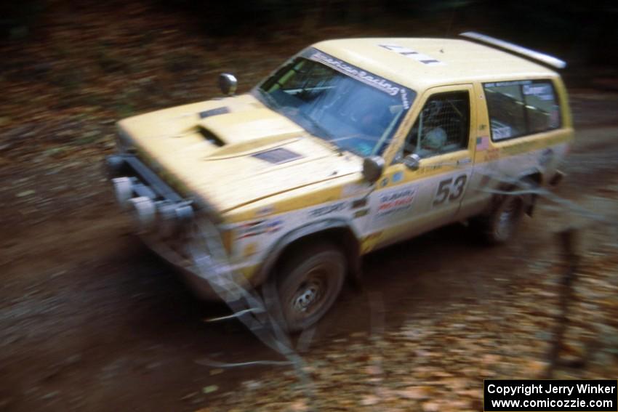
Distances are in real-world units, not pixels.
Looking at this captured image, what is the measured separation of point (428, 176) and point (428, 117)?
0.47 metres

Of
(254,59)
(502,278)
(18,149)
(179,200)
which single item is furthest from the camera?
(254,59)

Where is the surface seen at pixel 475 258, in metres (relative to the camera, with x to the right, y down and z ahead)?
(1.68, 0.53, 5.78)

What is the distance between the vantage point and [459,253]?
230 inches

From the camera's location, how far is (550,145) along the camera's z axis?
5578mm

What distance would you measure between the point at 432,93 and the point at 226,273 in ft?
7.21

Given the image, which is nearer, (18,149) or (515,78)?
(515,78)

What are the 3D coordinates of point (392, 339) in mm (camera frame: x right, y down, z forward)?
(647, 1039, 4453)

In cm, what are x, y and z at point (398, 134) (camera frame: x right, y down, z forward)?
(68, -54, 436)

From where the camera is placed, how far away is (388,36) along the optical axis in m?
11.9

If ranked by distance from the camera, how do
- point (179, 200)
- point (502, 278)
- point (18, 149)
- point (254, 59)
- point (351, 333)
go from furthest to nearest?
point (254, 59) > point (18, 149) > point (502, 278) > point (351, 333) > point (179, 200)

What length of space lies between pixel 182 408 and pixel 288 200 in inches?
58.6

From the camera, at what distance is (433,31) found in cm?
1255

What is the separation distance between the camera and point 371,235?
4.46m

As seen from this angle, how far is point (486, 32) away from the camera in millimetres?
13273

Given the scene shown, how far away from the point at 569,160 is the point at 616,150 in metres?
1.16

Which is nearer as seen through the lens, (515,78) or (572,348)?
(572,348)

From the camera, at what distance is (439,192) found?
4758mm

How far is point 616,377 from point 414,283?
6.73ft

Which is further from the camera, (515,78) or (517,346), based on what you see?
(515,78)

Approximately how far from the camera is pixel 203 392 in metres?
3.79

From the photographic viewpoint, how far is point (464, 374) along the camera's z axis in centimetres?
392

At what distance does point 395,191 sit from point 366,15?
852 centimetres
